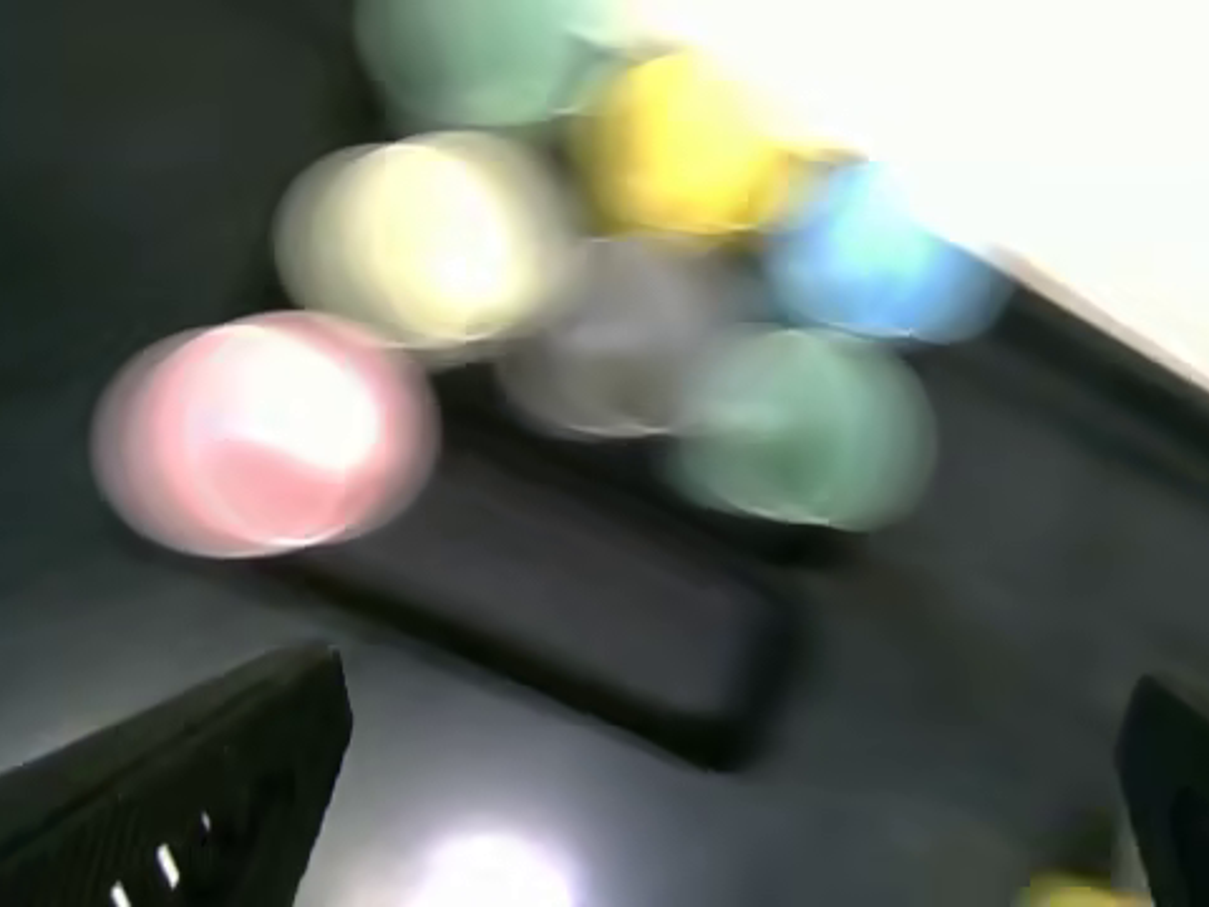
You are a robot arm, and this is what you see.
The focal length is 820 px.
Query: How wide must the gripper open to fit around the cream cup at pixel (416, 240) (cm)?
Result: 7.6 cm.
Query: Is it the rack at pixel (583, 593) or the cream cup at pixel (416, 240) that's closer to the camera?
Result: The cream cup.
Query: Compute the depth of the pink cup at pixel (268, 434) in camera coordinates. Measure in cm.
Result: 27.0 cm.
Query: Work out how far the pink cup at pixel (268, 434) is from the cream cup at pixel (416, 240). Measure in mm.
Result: 85 mm.
